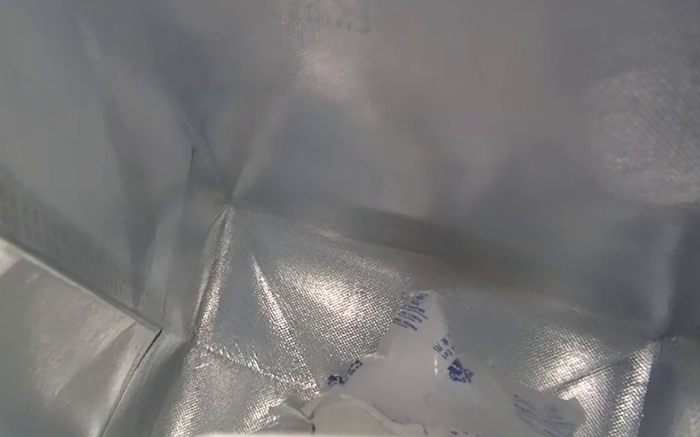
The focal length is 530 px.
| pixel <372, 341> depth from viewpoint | 0.297 meters |
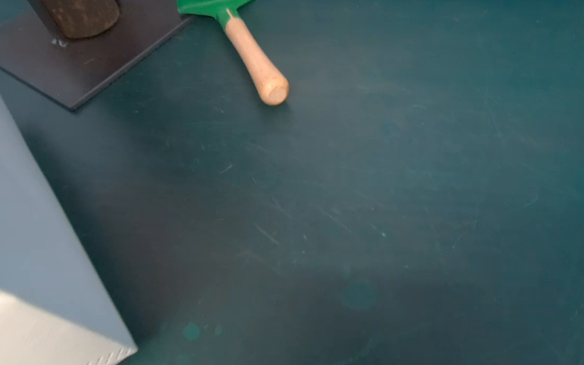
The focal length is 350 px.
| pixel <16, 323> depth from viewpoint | 0.119 meters |
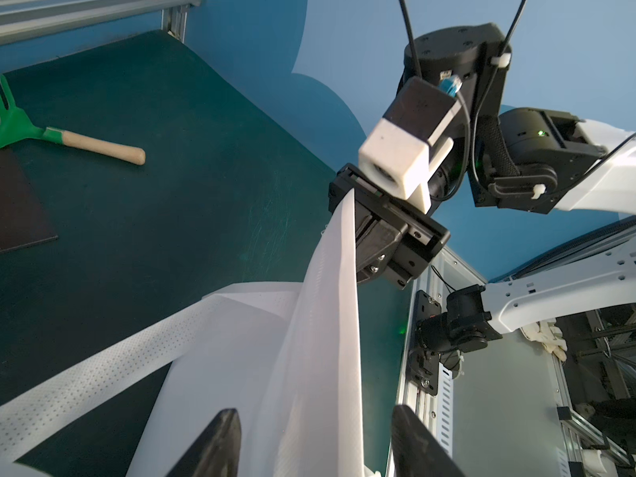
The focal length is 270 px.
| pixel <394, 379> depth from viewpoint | 0.442 meters |
